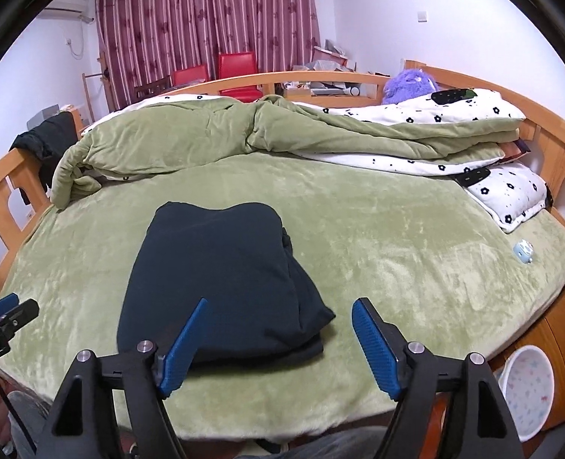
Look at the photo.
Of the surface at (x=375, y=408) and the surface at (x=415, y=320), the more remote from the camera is the surface at (x=415, y=320).
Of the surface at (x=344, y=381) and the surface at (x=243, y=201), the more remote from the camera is the surface at (x=243, y=201).
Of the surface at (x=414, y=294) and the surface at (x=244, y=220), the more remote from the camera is the surface at (x=244, y=220).
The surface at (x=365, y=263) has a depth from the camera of 36.5 centimeters.
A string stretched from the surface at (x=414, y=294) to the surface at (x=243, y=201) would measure 41.2 centimeters.
